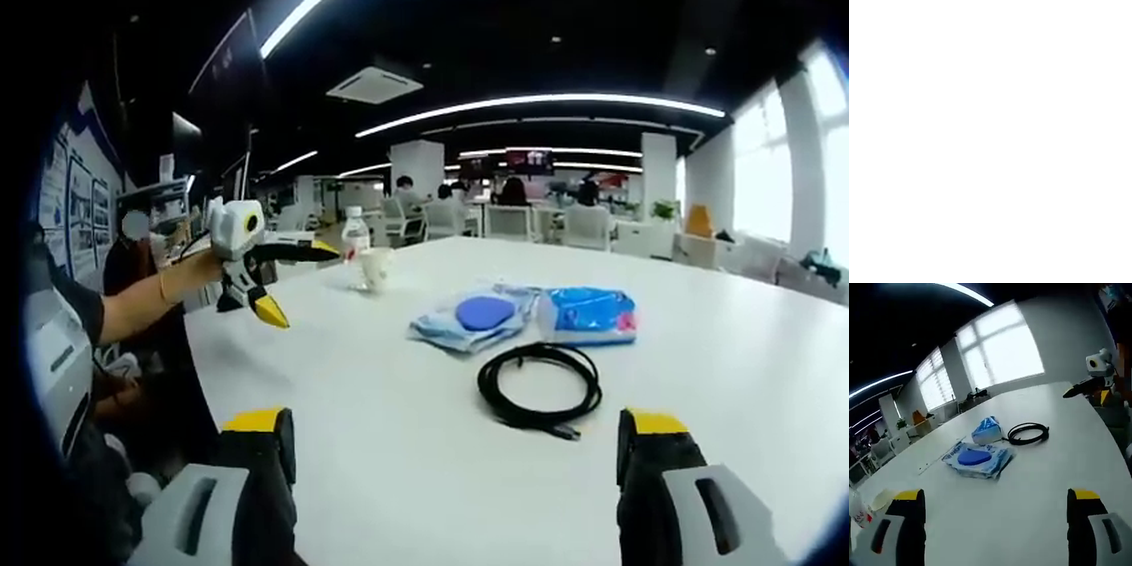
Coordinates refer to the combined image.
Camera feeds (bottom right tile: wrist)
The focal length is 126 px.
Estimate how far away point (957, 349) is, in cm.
255.1
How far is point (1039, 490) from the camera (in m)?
0.197
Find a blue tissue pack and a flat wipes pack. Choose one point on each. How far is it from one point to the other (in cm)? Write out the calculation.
Blue tissue pack: at (987, 430), depth ~ 42.6 cm
Flat wipes pack: at (978, 459), depth ~ 32.4 cm
Difference across the image ~ 7.9 cm
Depth difference = 42.6 - 32.4 = 10.2 cm
Total distance = sqrt(difference across the image**2 + depth difference**2) = sqrt(7.9**2 + 10.2**2) = 12.9 cm
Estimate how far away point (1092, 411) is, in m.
0.396
